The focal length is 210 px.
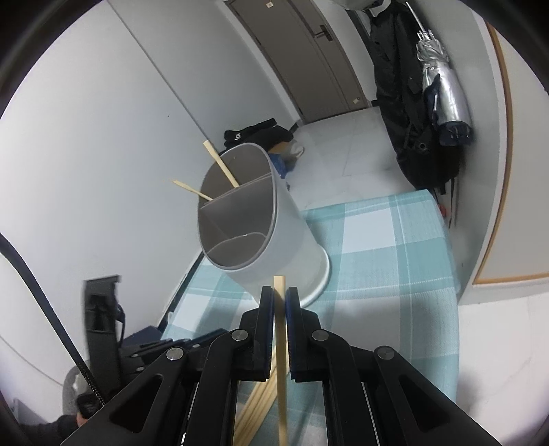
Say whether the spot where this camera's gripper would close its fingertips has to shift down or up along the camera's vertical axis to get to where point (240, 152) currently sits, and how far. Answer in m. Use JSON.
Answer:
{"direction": "up", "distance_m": 0.132}

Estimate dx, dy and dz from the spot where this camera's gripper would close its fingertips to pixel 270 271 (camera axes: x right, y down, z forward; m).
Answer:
(-0.011, -0.005, 0.068)

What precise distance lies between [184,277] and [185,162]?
689 mm

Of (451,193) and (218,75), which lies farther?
(218,75)

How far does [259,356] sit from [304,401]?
15.2 centimetres

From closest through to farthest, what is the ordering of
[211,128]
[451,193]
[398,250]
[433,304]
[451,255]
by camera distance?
1. [433,304]
2. [451,255]
3. [398,250]
4. [451,193]
5. [211,128]

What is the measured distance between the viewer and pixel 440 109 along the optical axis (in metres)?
0.228

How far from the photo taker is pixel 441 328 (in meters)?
0.144

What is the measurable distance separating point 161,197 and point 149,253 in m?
0.312

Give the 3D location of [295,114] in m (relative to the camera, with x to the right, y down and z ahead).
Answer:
(0.177, -1.512, 2.285)

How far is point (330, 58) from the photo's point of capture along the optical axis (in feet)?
5.253

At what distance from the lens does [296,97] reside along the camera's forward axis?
2129 mm

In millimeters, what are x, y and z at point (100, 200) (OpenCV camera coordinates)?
(-860, -176, 723)

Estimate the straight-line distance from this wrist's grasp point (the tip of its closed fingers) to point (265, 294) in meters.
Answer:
0.021

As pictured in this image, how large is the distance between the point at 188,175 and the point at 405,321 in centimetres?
128.5

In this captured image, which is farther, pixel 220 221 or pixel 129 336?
pixel 129 336

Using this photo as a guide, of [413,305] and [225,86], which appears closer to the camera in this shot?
[413,305]

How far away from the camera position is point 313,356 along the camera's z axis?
7.0 cm

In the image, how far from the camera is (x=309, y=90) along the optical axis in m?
1.999

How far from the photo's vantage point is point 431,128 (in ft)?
0.960

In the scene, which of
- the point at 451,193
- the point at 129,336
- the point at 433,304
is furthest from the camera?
the point at 129,336

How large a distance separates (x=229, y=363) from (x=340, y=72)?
253.8 centimetres

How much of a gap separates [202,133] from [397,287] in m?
1.448

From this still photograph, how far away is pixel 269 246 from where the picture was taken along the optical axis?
0.183 metres

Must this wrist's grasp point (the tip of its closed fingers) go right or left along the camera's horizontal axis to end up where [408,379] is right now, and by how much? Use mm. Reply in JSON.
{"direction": "right", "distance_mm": 42}

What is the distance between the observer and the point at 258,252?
181mm

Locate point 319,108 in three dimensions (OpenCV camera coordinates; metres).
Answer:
(0.460, -1.532, 2.152)
